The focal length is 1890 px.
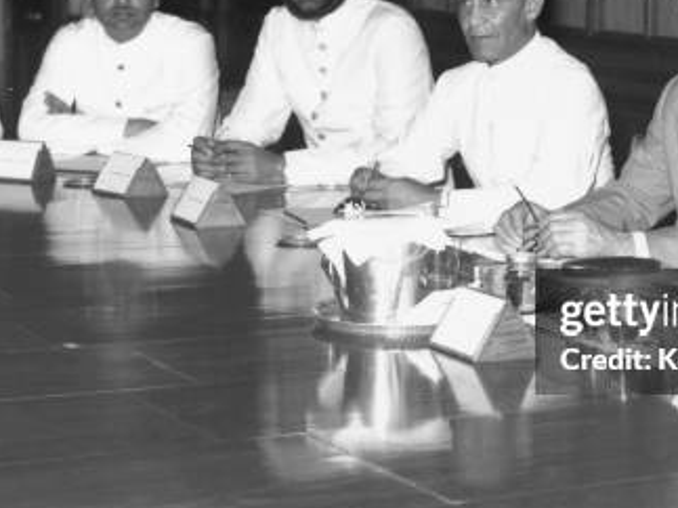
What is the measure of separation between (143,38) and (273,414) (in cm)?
313

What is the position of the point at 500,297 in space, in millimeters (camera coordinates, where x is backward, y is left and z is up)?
(-2552, -218, -58)

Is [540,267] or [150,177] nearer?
[540,267]

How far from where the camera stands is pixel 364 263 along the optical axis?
2.58m

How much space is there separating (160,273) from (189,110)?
205cm

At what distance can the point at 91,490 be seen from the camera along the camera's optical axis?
1.92 meters

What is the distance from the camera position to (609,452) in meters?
2.04

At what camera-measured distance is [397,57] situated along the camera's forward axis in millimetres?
4911

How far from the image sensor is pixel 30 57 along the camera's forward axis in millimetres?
9832

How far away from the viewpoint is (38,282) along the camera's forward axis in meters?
3.09

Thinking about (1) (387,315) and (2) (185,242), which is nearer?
(1) (387,315)

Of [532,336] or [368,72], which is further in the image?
[368,72]

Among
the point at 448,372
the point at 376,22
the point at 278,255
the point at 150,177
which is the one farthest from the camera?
the point at 376,22

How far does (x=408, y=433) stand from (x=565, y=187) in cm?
204

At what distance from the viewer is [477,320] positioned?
247 centimetres

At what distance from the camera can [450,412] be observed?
2.21 metres

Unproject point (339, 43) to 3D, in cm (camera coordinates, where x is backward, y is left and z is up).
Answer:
(-506, 0, 56)

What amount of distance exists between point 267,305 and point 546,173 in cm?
136

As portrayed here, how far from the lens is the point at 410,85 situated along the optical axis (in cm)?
491

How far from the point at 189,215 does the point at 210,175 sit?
2.32ft

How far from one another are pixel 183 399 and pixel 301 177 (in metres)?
2.17

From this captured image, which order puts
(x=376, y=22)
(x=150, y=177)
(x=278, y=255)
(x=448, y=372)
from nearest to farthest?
1. (x=448, y=372)
2. (x=278, y=255)
3. (x=150, y=177)
4. (x=376, y=22)

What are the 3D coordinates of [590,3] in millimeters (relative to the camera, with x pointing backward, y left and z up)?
(-6640, -890, 886)
